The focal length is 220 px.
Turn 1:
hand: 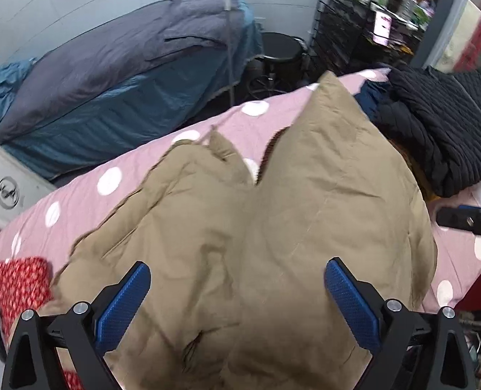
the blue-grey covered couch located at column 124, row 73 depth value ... 657 mm
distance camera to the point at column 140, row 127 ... 930 mm
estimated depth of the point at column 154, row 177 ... 250 mm
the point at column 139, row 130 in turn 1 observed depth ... 947 mm
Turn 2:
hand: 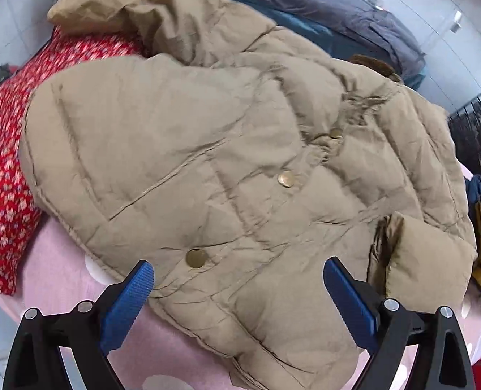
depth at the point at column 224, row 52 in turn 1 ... 673 mm
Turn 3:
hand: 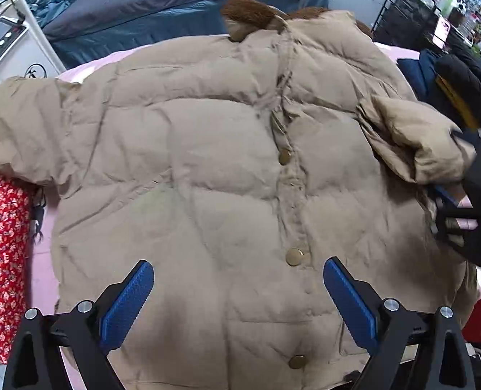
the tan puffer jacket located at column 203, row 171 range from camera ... 222 mm
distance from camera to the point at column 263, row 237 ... 206 mm
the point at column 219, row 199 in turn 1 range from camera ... 238 mm
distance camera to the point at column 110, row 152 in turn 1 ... 1038 mm
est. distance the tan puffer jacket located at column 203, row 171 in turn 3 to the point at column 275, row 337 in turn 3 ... 177 mm
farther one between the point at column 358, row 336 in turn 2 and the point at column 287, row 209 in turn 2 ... the point at column 287, row 209 in turn 2
